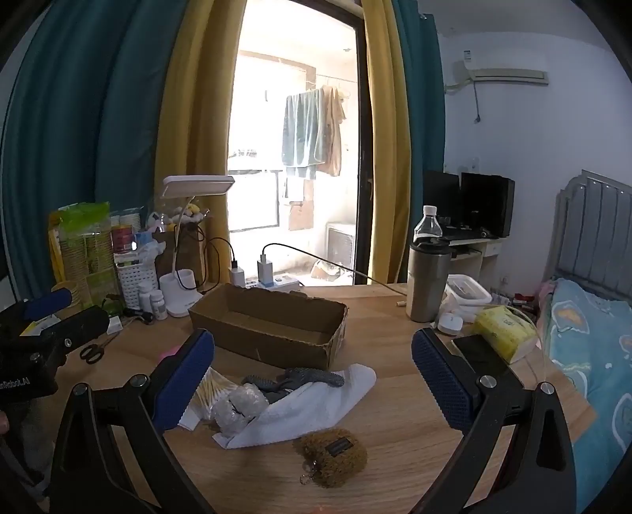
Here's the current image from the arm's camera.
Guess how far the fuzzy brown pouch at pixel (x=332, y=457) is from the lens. 17.9 cm
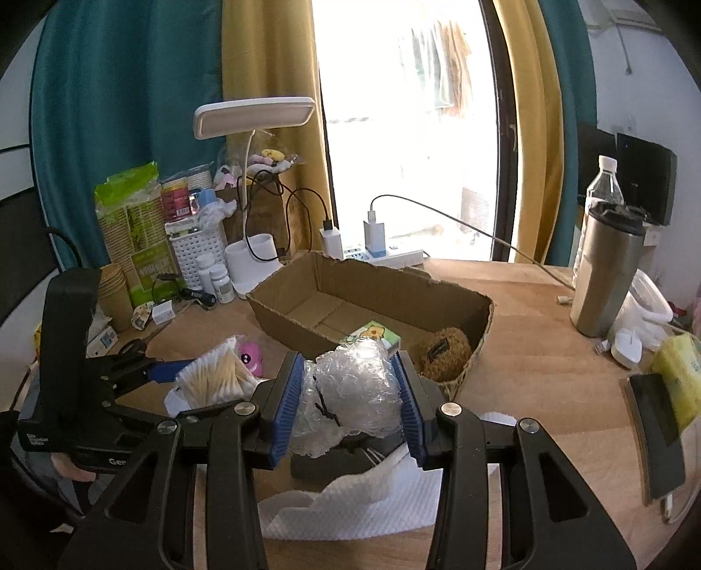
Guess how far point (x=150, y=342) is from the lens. 34.4 cm
